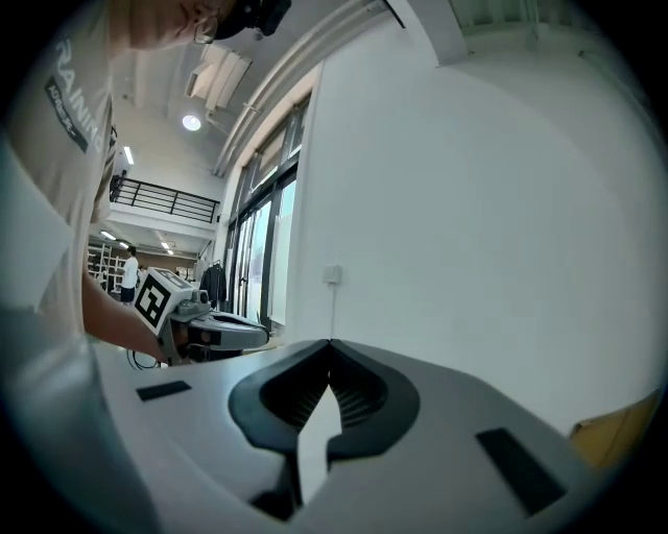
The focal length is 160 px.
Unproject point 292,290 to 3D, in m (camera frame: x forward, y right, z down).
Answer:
(0.913, -0.247, 0.148)

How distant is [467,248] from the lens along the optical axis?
0.395 metres

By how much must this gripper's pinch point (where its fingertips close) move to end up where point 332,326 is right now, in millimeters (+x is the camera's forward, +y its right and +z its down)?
(604, -3, 235)

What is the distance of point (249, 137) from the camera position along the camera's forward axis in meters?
2.937

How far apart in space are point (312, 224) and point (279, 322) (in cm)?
122.9

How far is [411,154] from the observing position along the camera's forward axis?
528 millimetres

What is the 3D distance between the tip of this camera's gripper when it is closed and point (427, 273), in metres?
0.479

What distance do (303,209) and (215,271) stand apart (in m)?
2.813

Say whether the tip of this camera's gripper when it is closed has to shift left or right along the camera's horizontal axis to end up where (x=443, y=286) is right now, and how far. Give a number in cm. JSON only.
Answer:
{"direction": "right", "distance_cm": 34.5}

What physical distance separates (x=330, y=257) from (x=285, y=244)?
1.056 meters

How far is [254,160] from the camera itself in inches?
129.22

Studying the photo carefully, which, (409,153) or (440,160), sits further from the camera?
(409,153)

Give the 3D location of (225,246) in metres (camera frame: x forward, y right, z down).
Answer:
(3.588, -2.793, -0.489)

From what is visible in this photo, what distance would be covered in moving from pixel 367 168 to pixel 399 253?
0.441m

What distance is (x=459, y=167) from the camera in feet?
1.341

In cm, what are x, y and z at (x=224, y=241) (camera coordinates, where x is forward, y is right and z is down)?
(357.1, -282.1, -62.4)

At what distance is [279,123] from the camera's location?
2.617 metres

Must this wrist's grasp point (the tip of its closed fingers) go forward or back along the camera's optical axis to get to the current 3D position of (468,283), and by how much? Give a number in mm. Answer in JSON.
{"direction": "forward", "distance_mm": 278}

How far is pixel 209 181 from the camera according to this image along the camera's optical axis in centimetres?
410.0

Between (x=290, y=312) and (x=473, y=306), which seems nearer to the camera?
(x=473, y=306)

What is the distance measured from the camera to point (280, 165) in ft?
6.270

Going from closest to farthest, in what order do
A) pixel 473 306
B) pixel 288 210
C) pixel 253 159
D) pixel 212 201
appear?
1. pixel 473 306
2. pixel 288 210
3. pixel 253 159
4. pixel 212 201

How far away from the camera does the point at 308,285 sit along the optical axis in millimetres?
847

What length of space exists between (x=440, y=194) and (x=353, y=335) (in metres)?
0.635

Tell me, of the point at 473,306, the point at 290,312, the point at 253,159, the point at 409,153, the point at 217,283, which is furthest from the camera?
the point at 253,159

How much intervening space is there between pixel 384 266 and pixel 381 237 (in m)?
0.116

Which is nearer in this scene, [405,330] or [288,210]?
[405,330]
